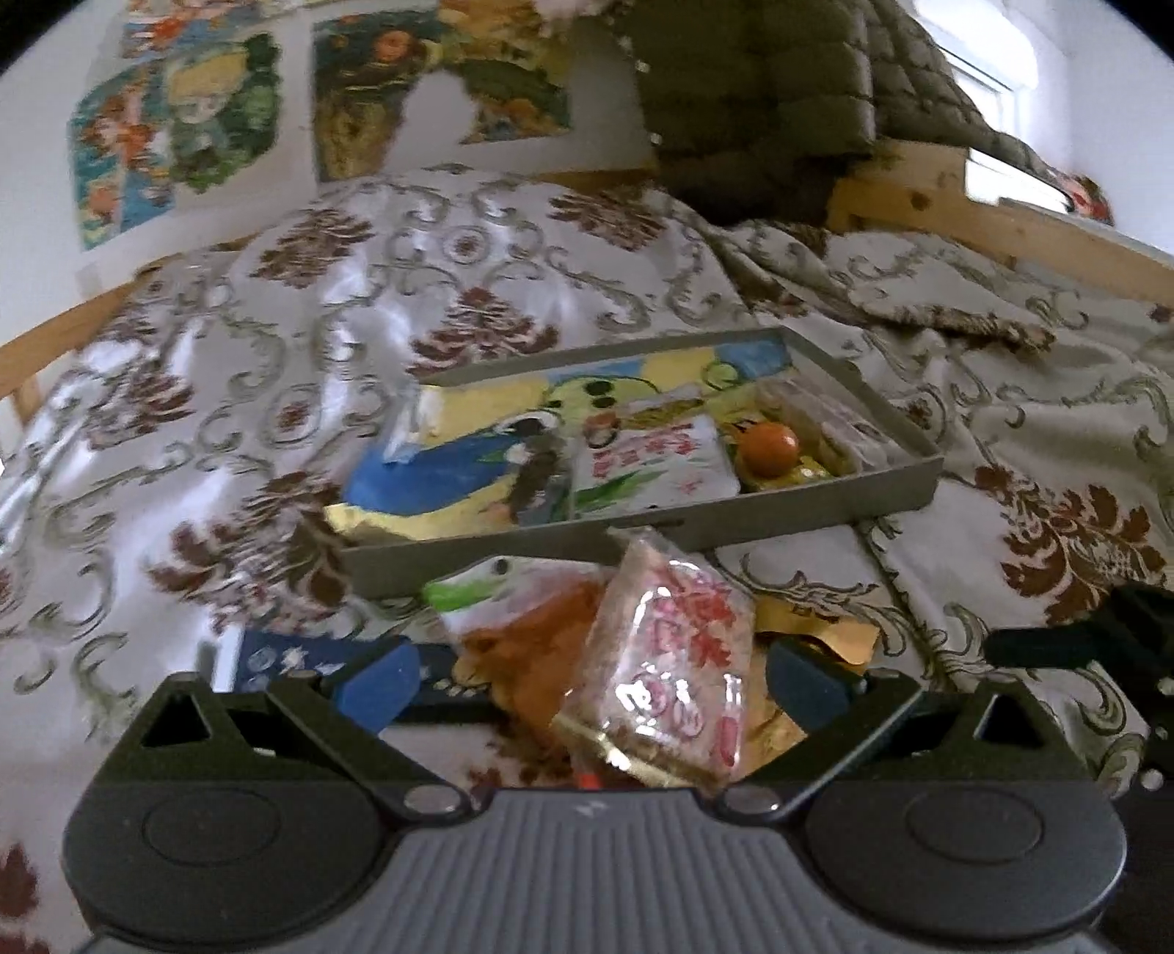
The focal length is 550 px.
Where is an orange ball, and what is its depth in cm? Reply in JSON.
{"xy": [768, 448], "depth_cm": 30.1}
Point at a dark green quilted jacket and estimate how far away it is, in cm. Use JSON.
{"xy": [760, 97], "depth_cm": 61.3}
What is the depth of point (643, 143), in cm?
99.7
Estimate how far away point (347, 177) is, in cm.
83.4
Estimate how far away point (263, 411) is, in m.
0.421
